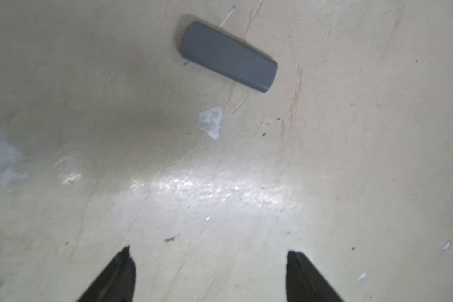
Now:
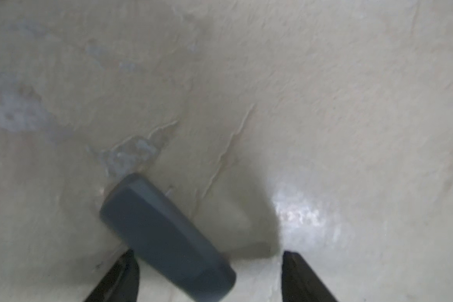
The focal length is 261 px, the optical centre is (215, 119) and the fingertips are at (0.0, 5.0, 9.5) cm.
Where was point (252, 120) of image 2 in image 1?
out of view
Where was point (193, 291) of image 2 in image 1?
[246, 87]
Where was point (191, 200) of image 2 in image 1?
[246, 17]
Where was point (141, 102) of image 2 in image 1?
out of view
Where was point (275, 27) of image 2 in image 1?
out of view
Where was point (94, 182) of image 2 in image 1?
out of view
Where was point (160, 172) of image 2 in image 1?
out of view
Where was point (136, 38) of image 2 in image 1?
out of view
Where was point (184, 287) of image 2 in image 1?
[241, 83]
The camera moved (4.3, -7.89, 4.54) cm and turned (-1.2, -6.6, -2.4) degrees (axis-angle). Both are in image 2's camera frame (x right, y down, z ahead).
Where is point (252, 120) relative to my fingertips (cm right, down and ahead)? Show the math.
Match in image 1: out of view, so can't triangulate
Depth ≈ 8.7 cm
Right of the camera = (x − centre x) × depth ÷ focal length = (252 − 215) × 8.7 ÷ 261 = 1.2 cm
Down from the camera = (y − centre y) × depth ÷ focal length = (120 − 119) × 8.7 ÷ 261 = 0.0 cm
Offset = (right, down, depth) − fingertips = (1.2, 0.0, 8.7) − (0.0, 5.0, 9.5) = (1.2, -5.0, -0.8) cm
Would the fingertips close on that exact spot? no
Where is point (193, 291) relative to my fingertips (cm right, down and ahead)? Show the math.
Match in image 1: (246, 87)
Lens distortion: small
Corrected for the turn = (246, 87) rotated by (1.2, 6.6, 2.4) degrees = (279, 83)
Disparity in y = 83 − 291 = -208 px
Pixels from centre = 83 − 119 = -36 px
Depth = (focal length × move down − pixels from centre × move ahead) ÷ disparity = (261 × (-7.89) − (-36) × 4.54) ÷ (-208) = (-2059.29 − (-163.44)) ÷ (-208) = -1895.85 ÷ (-208) = 9.1 cm
Right of the camera ≈ -0.8 cm
Down from the camera ≈ 5.7 cm
Offset = (right, down, depth) − fingertips = (-0.8, 5.7, 9.1) − (0.0, 5.0, 9.5) = (-0.8, 0.7, -0.4) cm
Would the fingertips close on that exact spot? yes
